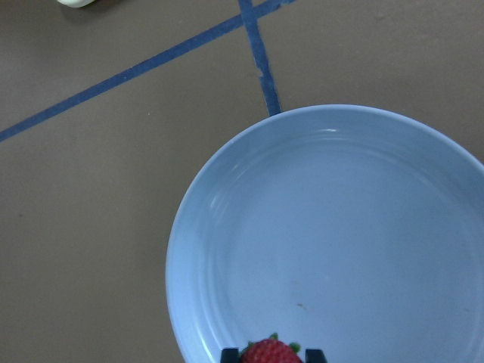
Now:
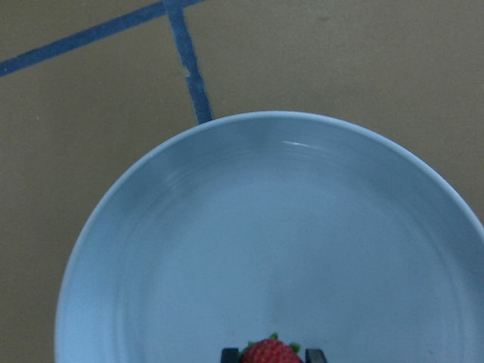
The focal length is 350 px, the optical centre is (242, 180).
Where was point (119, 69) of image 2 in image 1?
[207, 73]
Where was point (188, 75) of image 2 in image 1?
[261, 75]
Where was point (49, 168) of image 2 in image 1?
[158, 152]
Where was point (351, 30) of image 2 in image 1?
[404, 27]
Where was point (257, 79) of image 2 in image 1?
[319, 76]
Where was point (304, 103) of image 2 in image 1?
[359, 95]
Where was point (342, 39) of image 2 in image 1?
[395, 36]
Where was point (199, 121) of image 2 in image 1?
[270, 113]
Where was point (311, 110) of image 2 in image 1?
[366, 100]
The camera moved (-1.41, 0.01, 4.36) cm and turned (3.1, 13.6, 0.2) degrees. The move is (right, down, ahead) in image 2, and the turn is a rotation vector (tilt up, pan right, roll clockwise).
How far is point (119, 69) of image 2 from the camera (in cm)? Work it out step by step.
Same point in image 1: (207, 73)
Lens distortion: small
With the camera's turn undone = (207, 73) rotated by (-3.1, -13.6, -0.2) degrees = (120, 89)
Parallax in y = 89 − 69 = 20 px
Pixels from centre = 89 − 180 = -91 px
Depth = (focal length × move down − pixels from centre × move ahead) ÷ parallax = (350 × 0.01 − (-91) × 4.36) ÷ 20 = (3.5 − (-396.76)) ÷ 20 = 400.26 ÷ 20 = 20.0 cm
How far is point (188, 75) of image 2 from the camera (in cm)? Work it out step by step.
Same point in image 1: (261, 75)
Lens distortion: small
With the camera's turn undone = (261, 75) rotated by (-3.1, -13.6, -0.2) degrees = (177, 94)
Parallax in y = 94 − 75 = 19 px
Pixels from centre = 94 − 180 = -86 px
Depth = (focal length × move down − pixels from centre × move ahead) ÷ parallax = (350 × 0.01 − (-86) × 4.36) ÷ 19 = (3.5 − (-374.96)) ÷ 19 = 378.46 ÷ 19 = 19.9 cm
